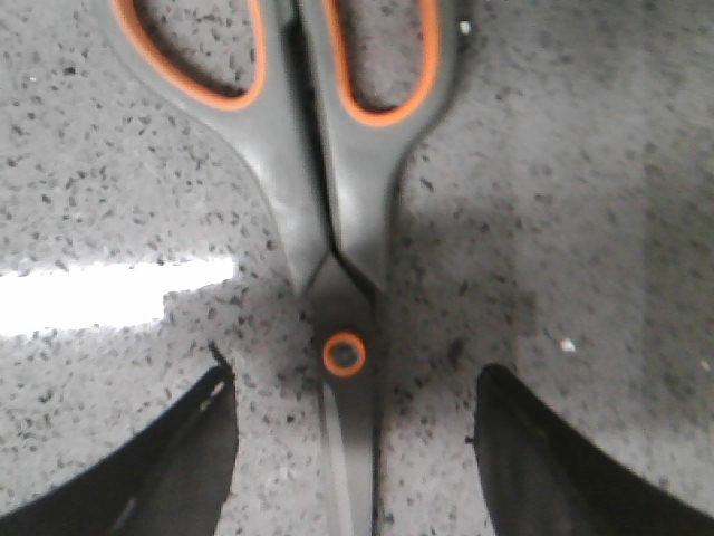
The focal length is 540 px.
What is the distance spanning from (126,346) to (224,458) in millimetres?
52

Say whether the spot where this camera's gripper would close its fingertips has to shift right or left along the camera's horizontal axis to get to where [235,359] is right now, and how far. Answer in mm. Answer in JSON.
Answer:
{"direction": "left", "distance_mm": 34}

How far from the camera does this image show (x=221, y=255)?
5.45 inches

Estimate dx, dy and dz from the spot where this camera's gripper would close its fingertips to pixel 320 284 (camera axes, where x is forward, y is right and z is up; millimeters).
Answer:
(16, -11, 25)

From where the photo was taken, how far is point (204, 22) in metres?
0.128

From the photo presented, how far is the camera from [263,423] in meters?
0.146

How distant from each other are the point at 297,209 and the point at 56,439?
0.295 feet

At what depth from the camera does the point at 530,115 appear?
13.4 cm

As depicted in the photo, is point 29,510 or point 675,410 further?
point 675,410

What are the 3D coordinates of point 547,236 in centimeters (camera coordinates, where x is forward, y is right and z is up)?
(13.9, 4.7, 0.5)

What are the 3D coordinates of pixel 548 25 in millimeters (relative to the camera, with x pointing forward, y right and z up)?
(131, 44, 55)

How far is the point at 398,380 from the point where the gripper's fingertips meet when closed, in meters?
0.029

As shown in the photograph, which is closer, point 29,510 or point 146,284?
point 29,510

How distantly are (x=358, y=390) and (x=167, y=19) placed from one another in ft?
0.327

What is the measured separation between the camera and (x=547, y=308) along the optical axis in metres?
0.142

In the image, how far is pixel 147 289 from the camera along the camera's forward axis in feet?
0.457

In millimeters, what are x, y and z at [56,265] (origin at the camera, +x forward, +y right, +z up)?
(138, -76, -2)

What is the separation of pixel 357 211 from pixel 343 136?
0.018m

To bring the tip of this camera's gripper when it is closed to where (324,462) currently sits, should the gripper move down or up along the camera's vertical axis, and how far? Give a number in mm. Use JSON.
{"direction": "down", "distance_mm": 23}

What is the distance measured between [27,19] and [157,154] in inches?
1.65

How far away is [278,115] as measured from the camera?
0.406 ft

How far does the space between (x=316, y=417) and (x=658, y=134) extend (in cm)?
11.3

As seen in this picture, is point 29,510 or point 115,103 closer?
point 29,510

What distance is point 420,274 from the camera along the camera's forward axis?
0.460ft

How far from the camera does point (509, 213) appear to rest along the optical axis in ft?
0.452
